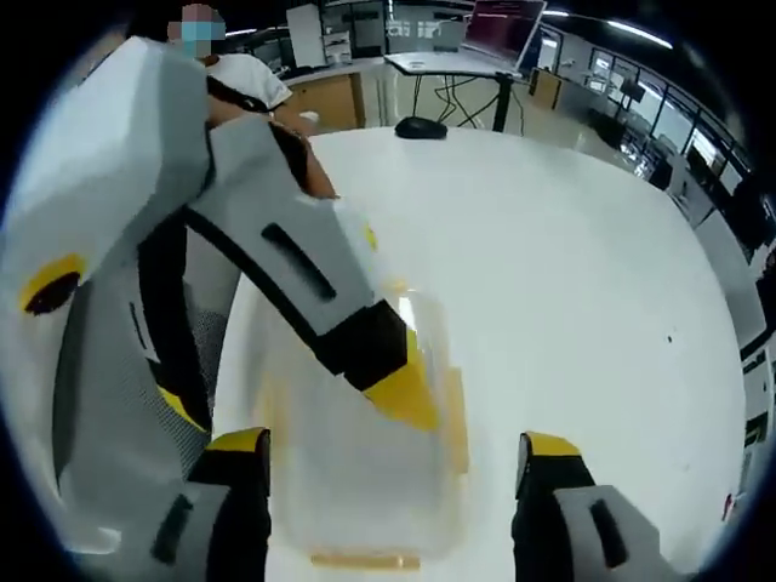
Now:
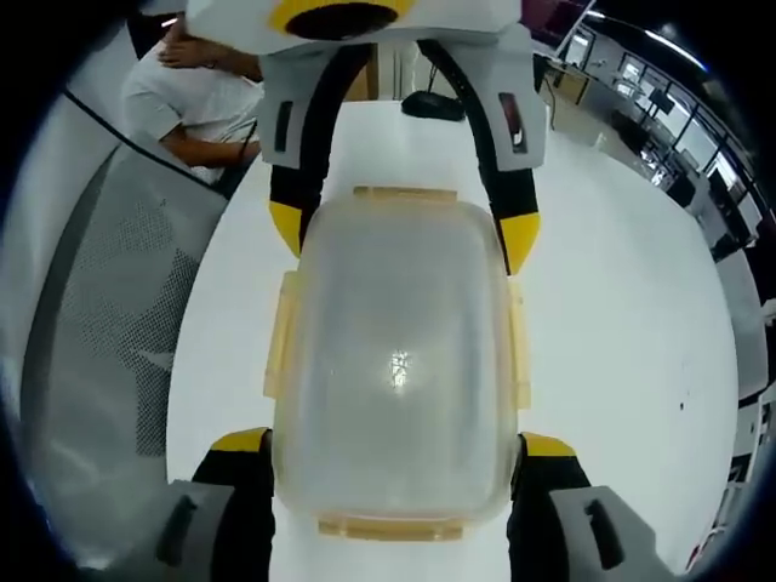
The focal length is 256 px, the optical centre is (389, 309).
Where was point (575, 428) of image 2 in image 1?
[569, 350]
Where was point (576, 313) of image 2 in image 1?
[552, 267]
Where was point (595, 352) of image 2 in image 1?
[574, 294]
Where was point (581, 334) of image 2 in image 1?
[558, 281]
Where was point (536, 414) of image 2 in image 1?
[533, 338]
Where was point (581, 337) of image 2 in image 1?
[559, 283]
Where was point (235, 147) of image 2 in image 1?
hidden
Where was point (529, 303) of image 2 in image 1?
[512, 261]
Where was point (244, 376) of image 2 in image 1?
hidden
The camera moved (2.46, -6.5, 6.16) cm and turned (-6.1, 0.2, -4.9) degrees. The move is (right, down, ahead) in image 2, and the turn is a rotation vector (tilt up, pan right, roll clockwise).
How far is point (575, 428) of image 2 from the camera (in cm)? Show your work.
In image 1: (569, 350)
Lens distortion: too large to triangulate
Depth ≈ 15.6 cm
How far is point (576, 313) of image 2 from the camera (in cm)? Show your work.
In image 1: (552, 267)
Lens distortion: too large to triangulate
Depth ≈ 19.3 cm
